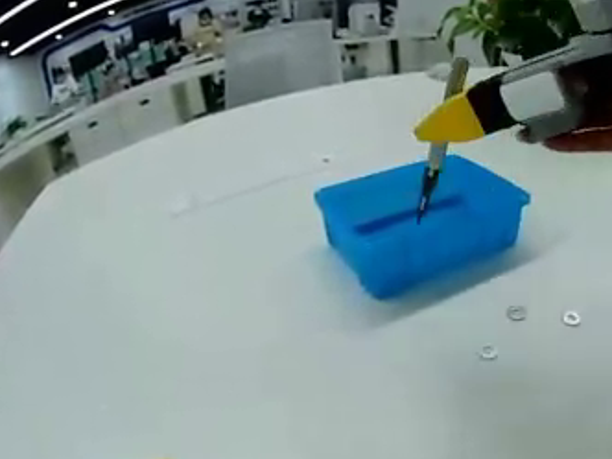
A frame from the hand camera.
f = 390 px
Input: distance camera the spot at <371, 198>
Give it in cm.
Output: 38.7
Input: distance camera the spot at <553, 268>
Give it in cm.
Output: 29.6
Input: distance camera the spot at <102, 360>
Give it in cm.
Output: 31.9
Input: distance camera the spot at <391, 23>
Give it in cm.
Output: 266.4
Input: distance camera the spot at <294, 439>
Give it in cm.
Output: 22.1
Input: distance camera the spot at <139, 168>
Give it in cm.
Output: 77.0
